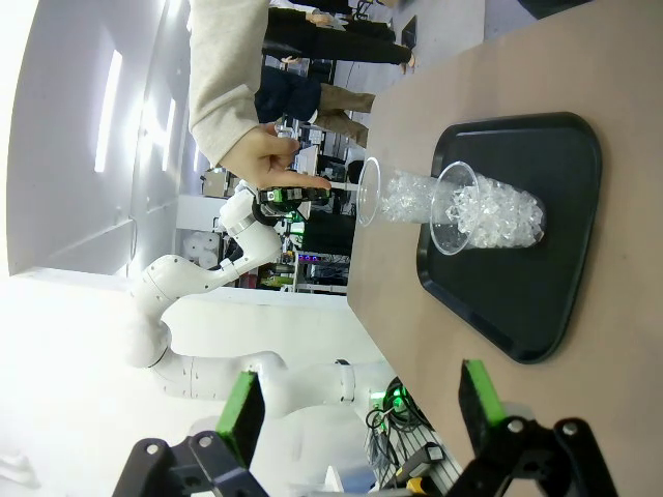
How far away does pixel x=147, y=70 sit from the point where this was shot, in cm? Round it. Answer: 327 cm
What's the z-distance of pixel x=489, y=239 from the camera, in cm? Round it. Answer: 33 cm
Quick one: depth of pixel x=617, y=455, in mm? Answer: 220 mm
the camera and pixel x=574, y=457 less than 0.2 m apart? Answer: yes
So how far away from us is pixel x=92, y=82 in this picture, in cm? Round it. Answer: 238 cm
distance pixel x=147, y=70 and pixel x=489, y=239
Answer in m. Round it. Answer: 4.03 m
